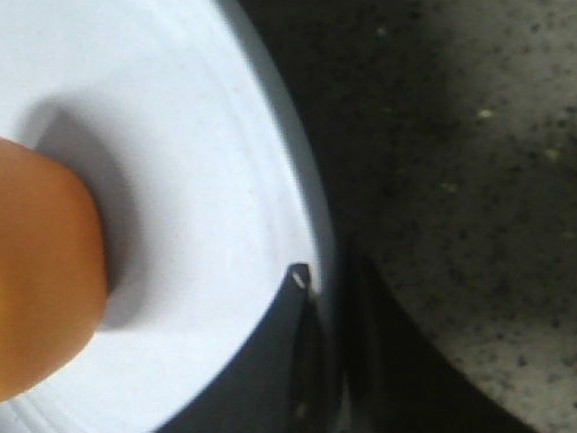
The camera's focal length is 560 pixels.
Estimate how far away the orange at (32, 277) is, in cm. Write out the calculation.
True size ≈ 6.2 cm
Edge pixels: (32, 151), (32, 386)
Apparent size = 386 - 151 = 235 px
Depth = focal length × true size / apparent size = 560 × 6.2 / 235 = 14.8 cm
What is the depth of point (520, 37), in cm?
12.5
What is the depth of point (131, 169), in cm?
15.6
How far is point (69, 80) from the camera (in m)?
0.162
